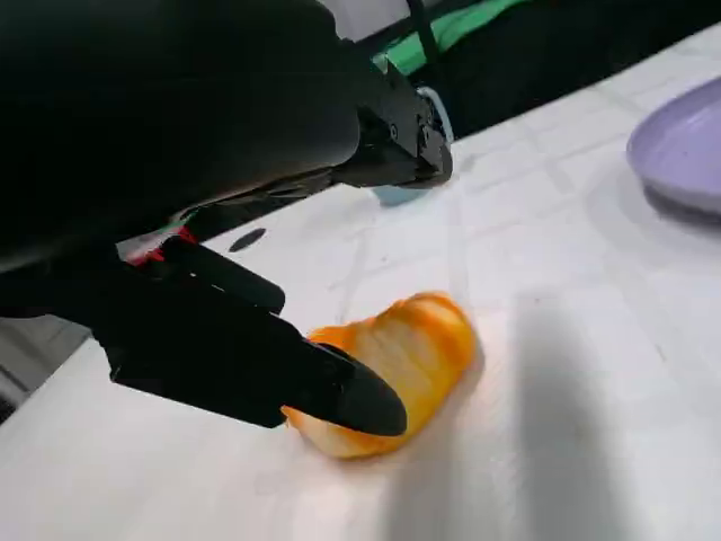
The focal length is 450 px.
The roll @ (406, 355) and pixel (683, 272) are 150 mm apart.
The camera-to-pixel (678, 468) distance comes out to 151 mm.
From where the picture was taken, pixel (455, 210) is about 405 mm away.
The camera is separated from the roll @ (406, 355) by 205 mm.
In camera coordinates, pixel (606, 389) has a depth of 188 mm.
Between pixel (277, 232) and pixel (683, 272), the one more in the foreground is pixel (683, 272).
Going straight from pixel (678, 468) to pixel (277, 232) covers 497 mm.
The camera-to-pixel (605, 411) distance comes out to 180 mm.
